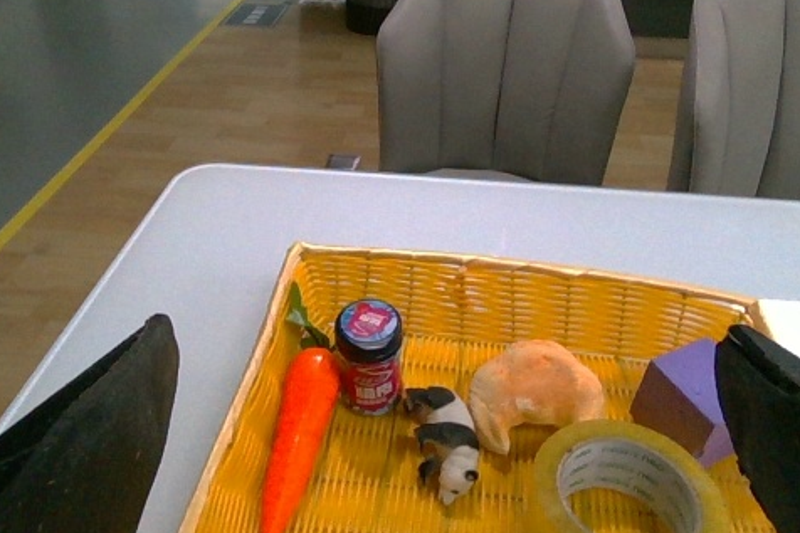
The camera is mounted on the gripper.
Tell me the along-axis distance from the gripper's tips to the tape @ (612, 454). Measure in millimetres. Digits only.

214

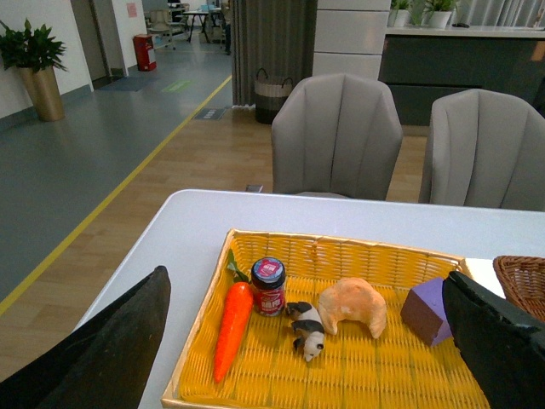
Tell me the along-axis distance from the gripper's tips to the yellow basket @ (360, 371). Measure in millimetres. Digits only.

191

